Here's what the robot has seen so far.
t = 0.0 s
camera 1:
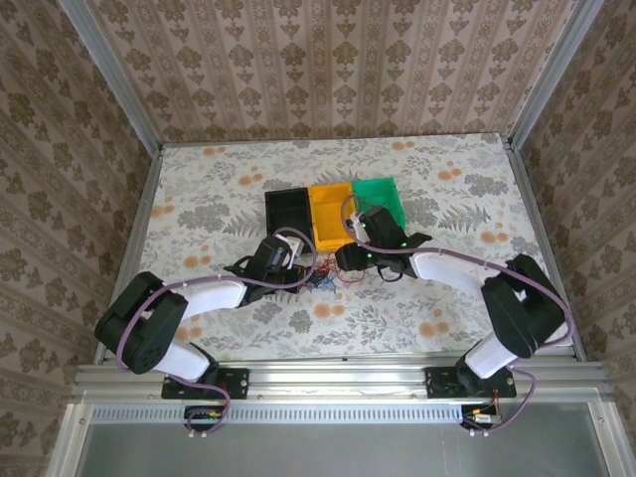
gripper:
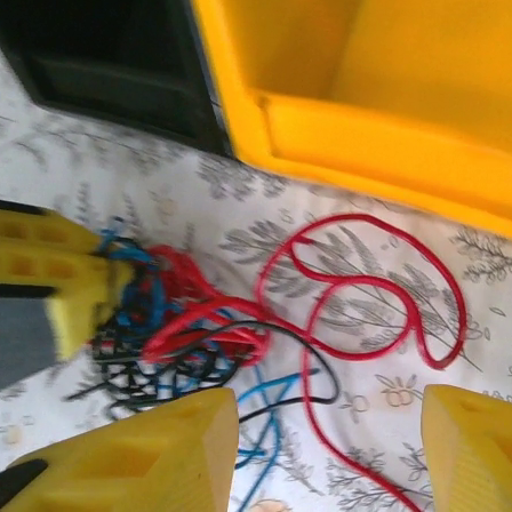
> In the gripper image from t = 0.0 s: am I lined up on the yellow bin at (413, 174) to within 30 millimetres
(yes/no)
No.
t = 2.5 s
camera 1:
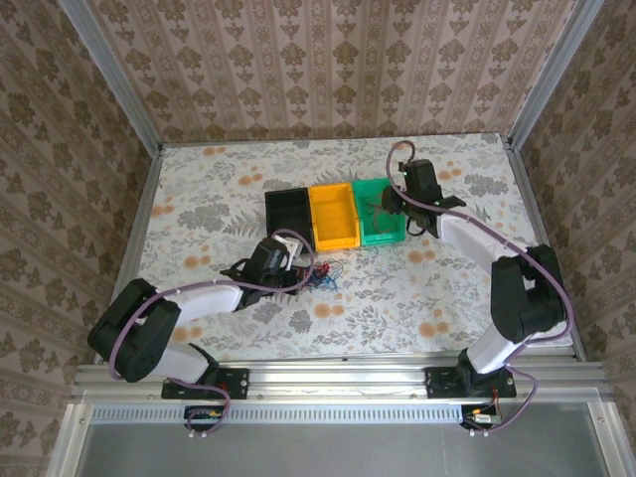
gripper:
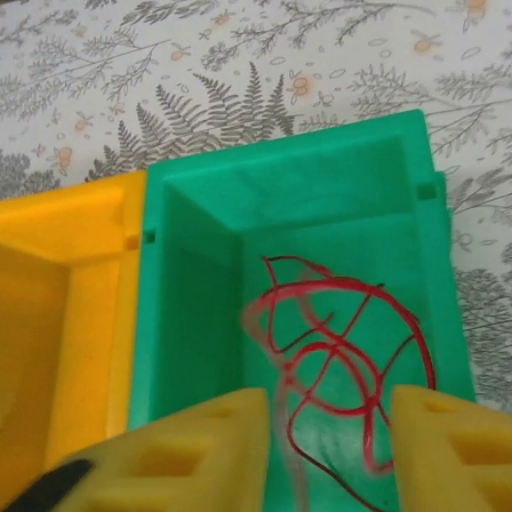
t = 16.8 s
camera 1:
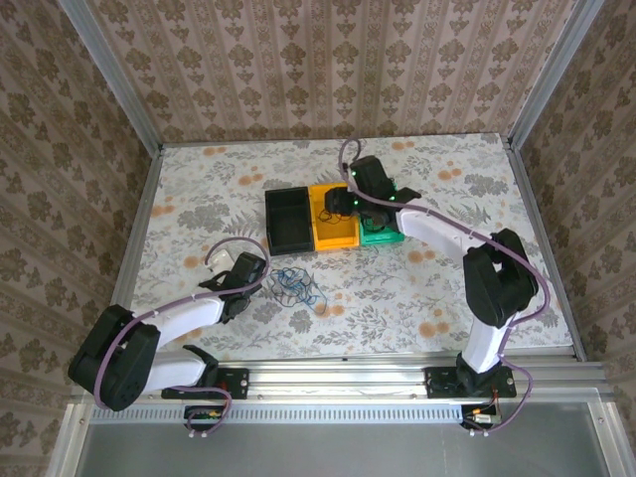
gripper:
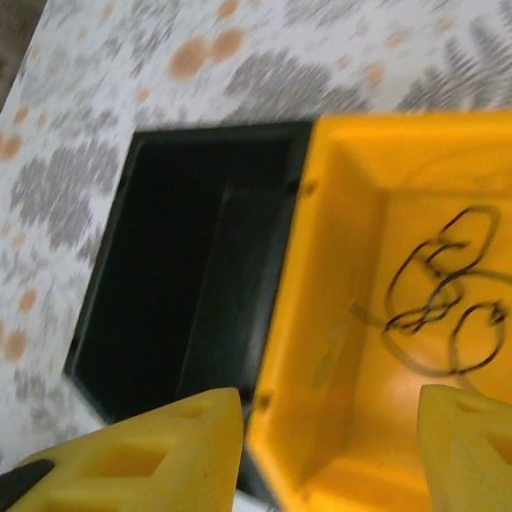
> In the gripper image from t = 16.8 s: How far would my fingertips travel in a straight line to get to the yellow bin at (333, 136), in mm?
129
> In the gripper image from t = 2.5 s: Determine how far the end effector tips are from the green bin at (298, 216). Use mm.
147
